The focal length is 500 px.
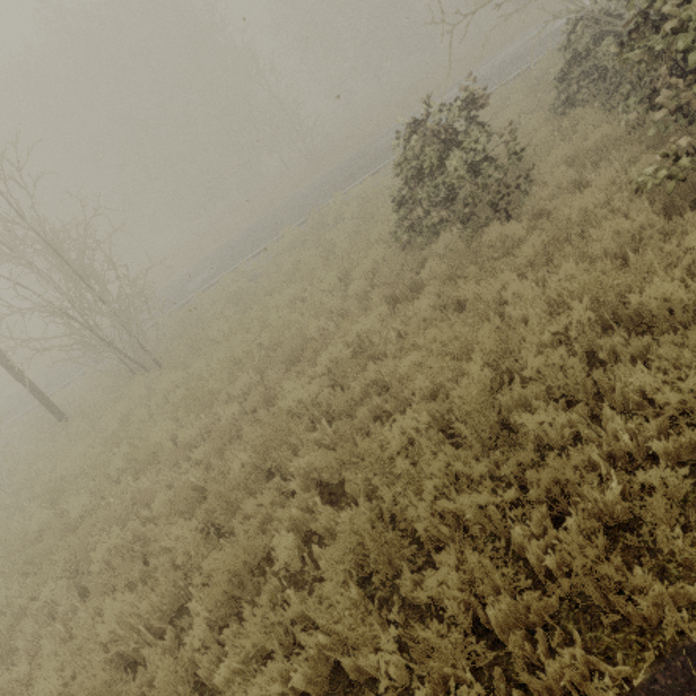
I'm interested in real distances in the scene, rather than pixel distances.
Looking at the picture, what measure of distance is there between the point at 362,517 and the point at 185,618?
293 cm

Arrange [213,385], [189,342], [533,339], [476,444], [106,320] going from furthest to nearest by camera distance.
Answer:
1. [106,320]
2. [189,342]
3. [213,385]
4. [533,339]
5. [476,444]

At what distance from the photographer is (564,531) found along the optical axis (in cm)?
408

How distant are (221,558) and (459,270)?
5671 millimetres

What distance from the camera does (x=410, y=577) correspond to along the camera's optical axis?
4.55 meters

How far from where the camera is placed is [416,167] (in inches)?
368

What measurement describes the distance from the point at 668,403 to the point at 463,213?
5946 mm

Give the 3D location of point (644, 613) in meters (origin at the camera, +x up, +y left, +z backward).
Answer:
(-1.72, -1.89, -3.51)

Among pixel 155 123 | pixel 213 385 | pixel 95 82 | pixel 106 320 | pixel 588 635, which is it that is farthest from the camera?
pixel 155 123

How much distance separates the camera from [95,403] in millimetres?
14566

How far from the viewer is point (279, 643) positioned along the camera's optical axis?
4.92 meters

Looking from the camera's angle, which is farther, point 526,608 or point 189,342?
point 189,342

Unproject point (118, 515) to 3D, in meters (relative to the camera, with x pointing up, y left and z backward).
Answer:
(-2.71, 3.72, -7.73)

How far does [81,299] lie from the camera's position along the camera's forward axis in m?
12.6

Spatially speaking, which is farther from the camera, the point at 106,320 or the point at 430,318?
the point at 106,320

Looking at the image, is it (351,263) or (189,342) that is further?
(189,342)

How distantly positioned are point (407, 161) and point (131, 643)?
327 inches

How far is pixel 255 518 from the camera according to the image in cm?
623

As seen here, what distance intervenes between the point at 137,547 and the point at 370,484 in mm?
3559

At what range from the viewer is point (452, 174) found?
892cm

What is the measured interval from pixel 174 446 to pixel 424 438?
521 centimetres

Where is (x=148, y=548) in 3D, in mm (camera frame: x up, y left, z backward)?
(-2828, 2825, -6789)
